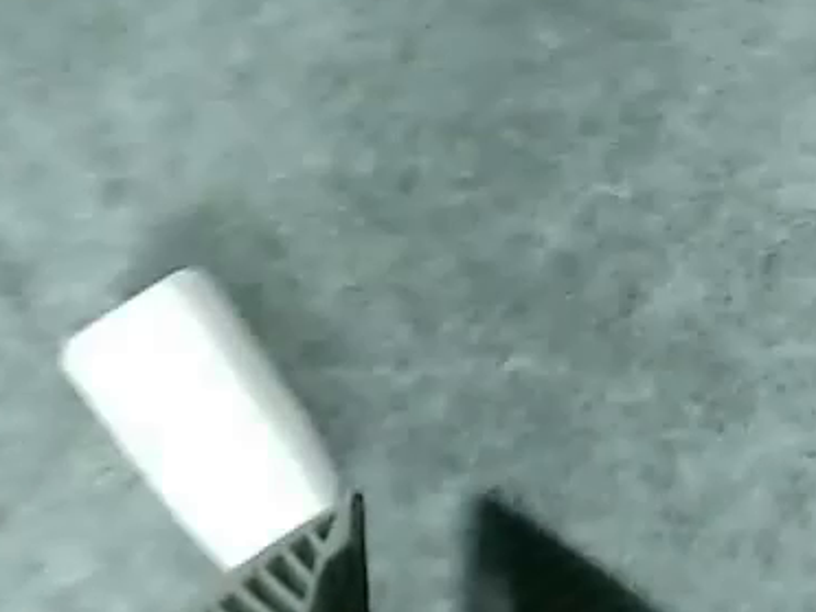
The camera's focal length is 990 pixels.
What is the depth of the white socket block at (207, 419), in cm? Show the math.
Actual size ≈ 2.7 cm
Opposite edges: (139, 466), (275, 373)
Apparent size = √((275 − 139)² + (466 − 373)²) = 165 px
Depth = focal length × actual size / apparent size = 990 × 2.7 / 165 = 16.2 cm
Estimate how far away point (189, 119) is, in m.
0.175
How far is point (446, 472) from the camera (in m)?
0.183
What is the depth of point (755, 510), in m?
0.187
